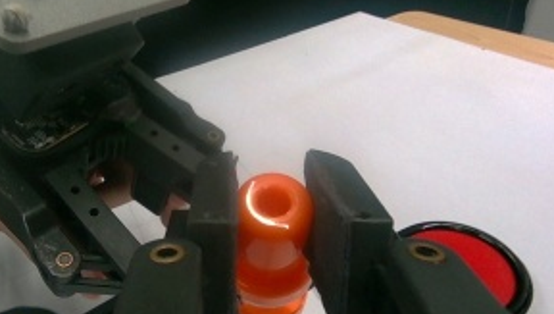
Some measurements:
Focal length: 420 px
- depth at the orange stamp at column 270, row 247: 9 centimeters
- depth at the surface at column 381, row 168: 31 centimeters
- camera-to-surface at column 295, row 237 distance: 8 centimeters
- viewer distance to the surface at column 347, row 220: 7 centimeters
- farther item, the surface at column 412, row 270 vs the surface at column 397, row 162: the surface at column 397, row 162
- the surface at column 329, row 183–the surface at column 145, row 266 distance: 4 centimeters
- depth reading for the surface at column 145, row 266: 6 centimeters
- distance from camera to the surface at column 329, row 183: 8 centimeters
